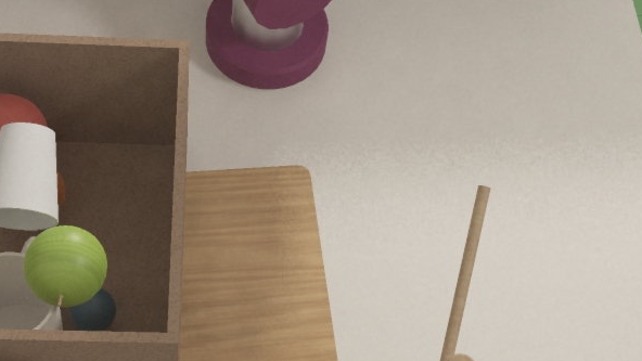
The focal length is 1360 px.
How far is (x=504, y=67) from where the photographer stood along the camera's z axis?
1.470 metres

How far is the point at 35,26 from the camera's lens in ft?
4.721

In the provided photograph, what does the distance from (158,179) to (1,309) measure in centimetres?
20.4

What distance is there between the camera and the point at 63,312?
127.0cm

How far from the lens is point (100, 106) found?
51.66 inches

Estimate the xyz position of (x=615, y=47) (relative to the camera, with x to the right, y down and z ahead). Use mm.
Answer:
(325, -147, 1499)

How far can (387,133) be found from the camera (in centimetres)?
141.2

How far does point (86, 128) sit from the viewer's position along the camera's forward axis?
1.345 meters

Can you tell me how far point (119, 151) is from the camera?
136.5 centimetres

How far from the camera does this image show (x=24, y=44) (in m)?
1.224

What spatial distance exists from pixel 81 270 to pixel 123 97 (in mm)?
240

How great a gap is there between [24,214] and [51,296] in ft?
0.383

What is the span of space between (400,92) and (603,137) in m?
0.219

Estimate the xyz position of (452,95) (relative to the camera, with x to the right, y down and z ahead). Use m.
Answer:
(0.140, -0.090, 1.445)
